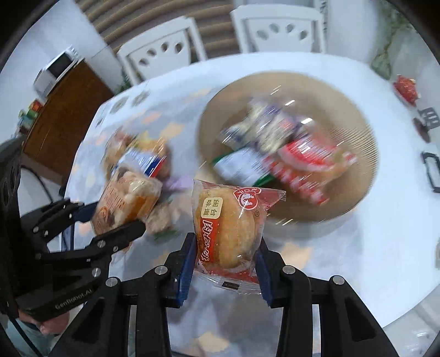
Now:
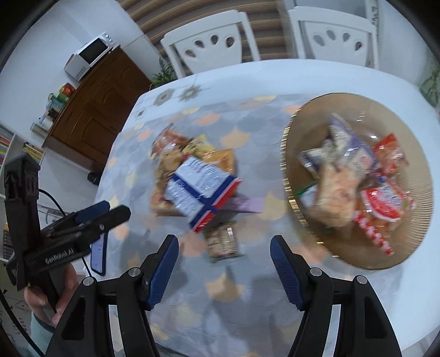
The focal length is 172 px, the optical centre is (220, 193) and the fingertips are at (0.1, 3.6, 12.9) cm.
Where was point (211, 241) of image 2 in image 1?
[149, 220]
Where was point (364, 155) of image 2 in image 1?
[283, 118]
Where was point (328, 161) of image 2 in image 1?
[247, 131]
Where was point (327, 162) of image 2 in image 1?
[247, 132]
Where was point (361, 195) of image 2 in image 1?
[278, 151]
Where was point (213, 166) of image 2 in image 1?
[145, 153]
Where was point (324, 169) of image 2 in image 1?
[245, 139]
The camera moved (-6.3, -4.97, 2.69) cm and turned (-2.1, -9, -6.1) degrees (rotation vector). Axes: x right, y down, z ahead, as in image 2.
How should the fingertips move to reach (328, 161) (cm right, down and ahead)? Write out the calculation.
In image 1: (247, 131)
Lens distortion: too large to triangulate
Depth: about 20.0 cm
Right of the camera: about 15.0 cm
Down from the camera: about -4.5 cm
Offset = (right, down, depth) - fingertips = (15.0, -4.5, 20.0) - (0.1, 3.6, 12.9) = (14.9, -8.1, 7.1) cm
Is that point where the fingertips would close? no
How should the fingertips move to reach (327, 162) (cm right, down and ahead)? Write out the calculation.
In image 1: (247, 132)
Lens distortion: too large to triangulate
Depth: about 18.8 cm
Right of the camera: about 13.9 cm
Down from the camera: about -4.0 cm
Offset = (right, down, depth) - fingertips = (13.9, -4.0, 18.8) - (0.1, 3.6, 12.9) = (13.8, -7.6, 5.9) cm
Is that point where the fingertips would close? no
